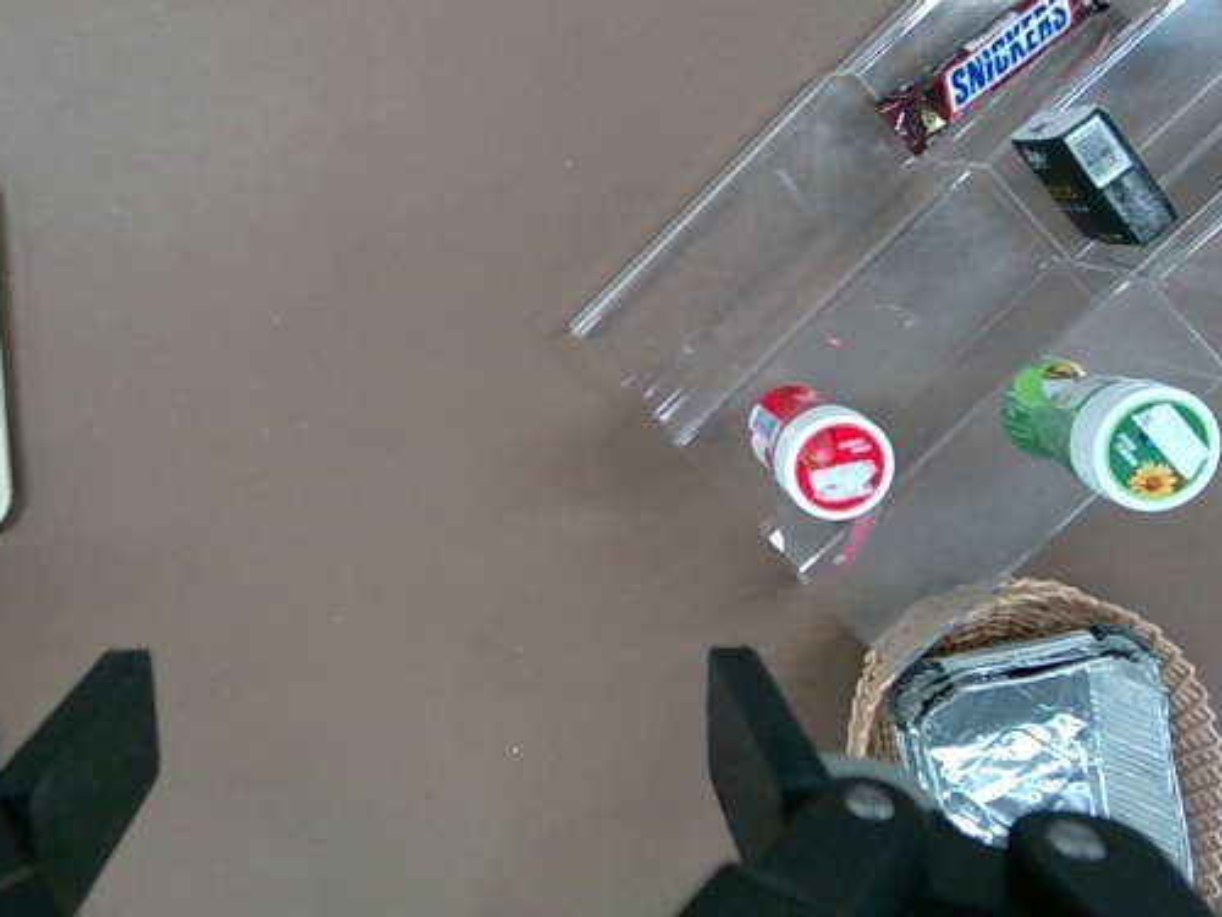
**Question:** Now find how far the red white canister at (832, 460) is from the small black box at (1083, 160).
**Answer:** Estimated: 195 mm.

